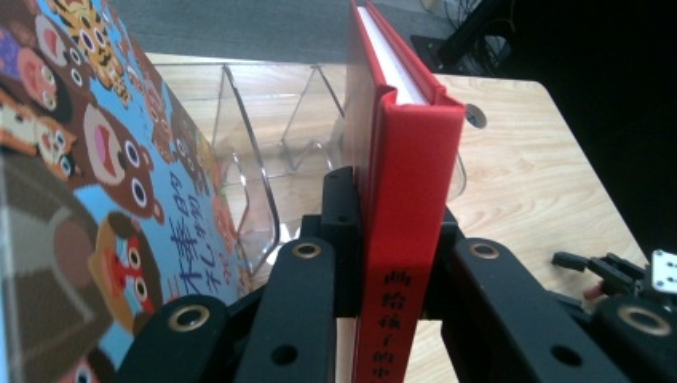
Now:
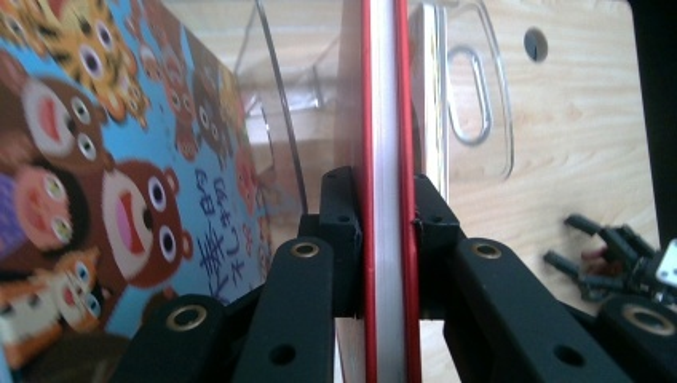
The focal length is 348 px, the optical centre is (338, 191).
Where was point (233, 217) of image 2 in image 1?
[209, 238]
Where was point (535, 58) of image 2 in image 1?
[477, 125]
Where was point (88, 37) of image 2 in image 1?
[87, 28]
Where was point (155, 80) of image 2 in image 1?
[137, 90]
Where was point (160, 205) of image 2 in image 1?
[135, 163]
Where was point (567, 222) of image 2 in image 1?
[555, 263]
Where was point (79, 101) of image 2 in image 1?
[75, 52]
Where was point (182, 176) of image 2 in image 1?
[157, 164]
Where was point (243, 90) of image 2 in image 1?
[220, 160]
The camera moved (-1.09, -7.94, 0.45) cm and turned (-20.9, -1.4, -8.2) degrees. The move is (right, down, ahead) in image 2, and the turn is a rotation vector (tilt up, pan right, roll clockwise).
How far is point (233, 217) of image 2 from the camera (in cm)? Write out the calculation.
In image 1: (209, 238)
Lens distortion: small
Corrected for the turn = (209, 238) rotated by (20.9, 1.4, 8.2) degrees = (219, 91)
Disparity in y = 91 - 217 = -126 px
Pixels from centre = 91 - 191 = -100 px
Depth = (focal length * move down - pixels from centre * move ahead) / disparity = (348 * (-7.94) - (-100) * 0.45) / (-126) = (-2763.12 - (-45)) / (-126) = -2718.12 / (-126) = 21.6 cm
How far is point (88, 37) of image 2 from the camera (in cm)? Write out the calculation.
In image 1: (87, 28)
Lens distortion: small
Corrected for the turn = (87, 28) rotated by (20.9, 1.4, 8.2) degrees = (65, -214)
Disparity in y = -214 - 37 = -251 px
Pixels from centre = -214 - 191 = -405 px
Depth = (focal length * move down - pixels from centre * move ahead) / disparity = (348 * (-7.94) - (-405) * 0.45) / (-251) = (-2763.12 - (-182.25)) / (-251) = -2580.87 / (-251) = 10.3 cm
